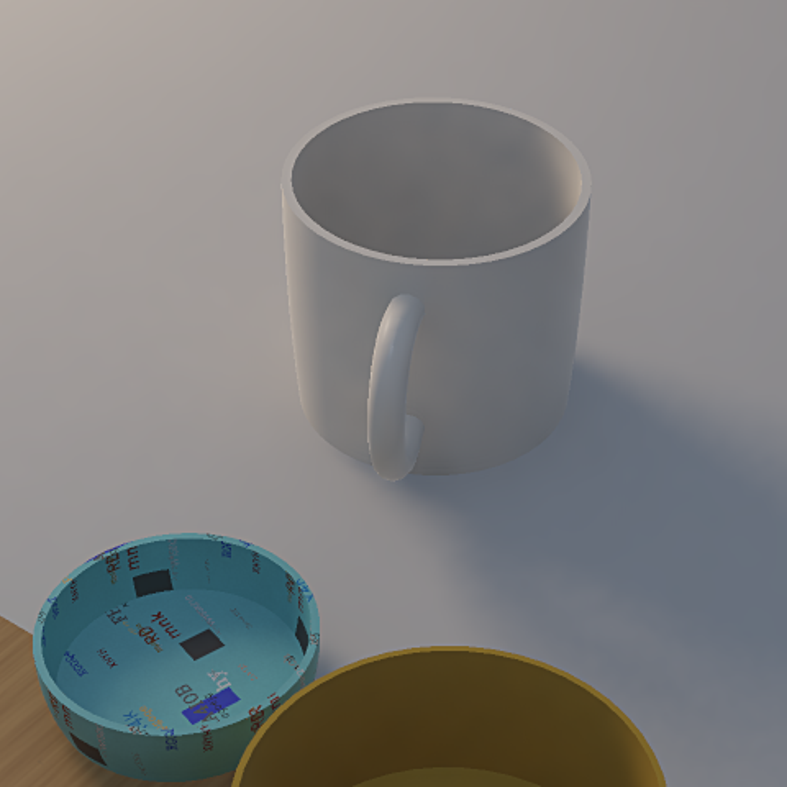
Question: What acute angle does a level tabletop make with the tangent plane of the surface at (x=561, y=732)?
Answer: 90°

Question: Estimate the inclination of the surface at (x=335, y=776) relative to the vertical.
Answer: 0°

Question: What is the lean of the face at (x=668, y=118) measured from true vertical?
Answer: 90°

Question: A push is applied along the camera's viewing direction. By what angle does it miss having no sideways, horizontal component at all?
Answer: 51°

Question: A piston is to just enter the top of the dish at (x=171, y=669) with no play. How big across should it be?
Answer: 7 cm

